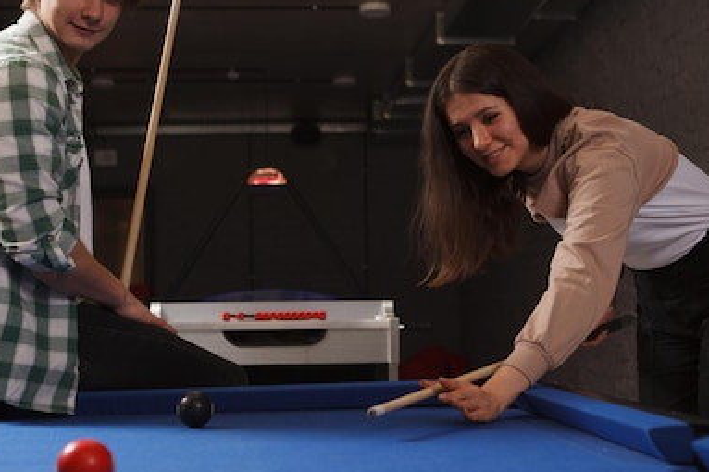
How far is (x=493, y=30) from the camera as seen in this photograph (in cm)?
644

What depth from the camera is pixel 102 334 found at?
2.38 m

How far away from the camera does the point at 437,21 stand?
267 inches

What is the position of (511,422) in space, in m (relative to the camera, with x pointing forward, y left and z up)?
(2.07, -0.30, -0.35)

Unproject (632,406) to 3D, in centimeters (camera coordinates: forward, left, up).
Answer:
(183, -46, -28)

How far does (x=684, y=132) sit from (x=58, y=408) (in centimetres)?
377

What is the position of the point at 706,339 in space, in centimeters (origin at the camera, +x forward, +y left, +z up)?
(224, -72, -21)

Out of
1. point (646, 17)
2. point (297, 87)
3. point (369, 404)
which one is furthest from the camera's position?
point (297, 87)

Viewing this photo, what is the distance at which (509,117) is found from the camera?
2.15 m

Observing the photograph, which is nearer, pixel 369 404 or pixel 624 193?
pixel 624 193

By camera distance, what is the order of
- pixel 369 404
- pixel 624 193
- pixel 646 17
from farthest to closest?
pixel 646 17 → pixel 369 404 → pixel 624 193

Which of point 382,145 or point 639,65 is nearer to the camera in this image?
point 639,65

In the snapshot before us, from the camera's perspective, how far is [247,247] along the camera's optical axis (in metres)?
10.7

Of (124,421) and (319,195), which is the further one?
(319,195)

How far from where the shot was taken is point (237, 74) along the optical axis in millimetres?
8703

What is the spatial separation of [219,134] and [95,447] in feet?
31.4

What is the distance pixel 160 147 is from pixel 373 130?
7.04ft

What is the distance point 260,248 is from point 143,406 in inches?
332

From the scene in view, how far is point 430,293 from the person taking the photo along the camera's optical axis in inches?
431

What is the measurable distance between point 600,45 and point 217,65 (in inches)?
129

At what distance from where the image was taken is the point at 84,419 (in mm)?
2187

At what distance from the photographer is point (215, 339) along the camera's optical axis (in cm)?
544

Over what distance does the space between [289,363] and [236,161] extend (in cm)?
559
